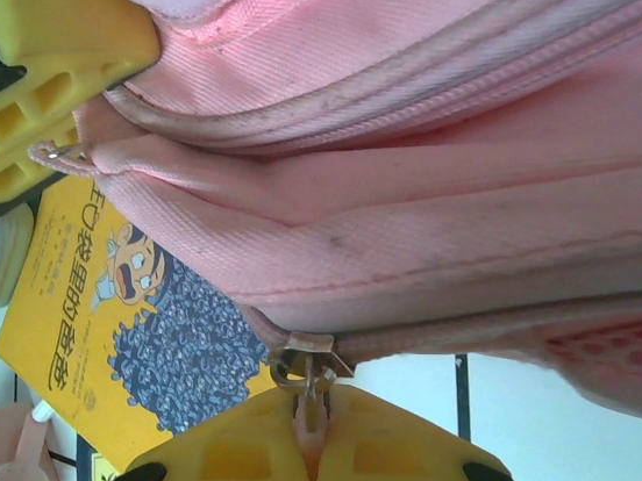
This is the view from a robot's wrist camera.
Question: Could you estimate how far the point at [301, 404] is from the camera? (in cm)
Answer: Approx. 8.0 cm.

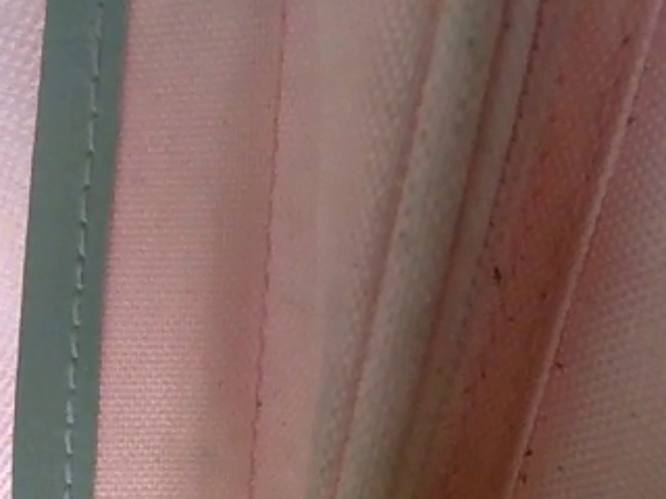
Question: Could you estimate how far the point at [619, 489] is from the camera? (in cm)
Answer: Approx. 7.2 cm.

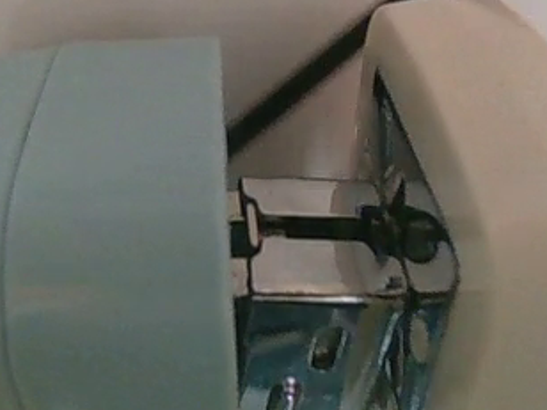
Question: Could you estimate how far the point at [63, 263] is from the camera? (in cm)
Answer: Approx. 4.8 cm.

